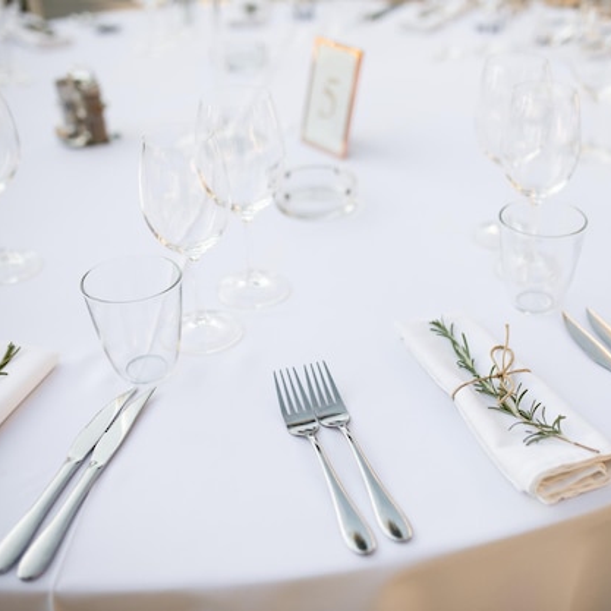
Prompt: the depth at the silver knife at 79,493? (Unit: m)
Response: 0.781 meters.

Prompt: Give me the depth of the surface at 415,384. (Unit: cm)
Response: 88.6 centimeters.

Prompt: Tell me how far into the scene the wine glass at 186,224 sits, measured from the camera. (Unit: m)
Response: 0.950 meters.

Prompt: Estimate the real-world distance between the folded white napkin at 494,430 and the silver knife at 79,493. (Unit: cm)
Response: 31.7 centimeters.

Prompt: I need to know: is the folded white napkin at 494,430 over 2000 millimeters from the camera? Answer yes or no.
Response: No.

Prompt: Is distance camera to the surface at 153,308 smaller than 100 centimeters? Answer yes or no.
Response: Yes.

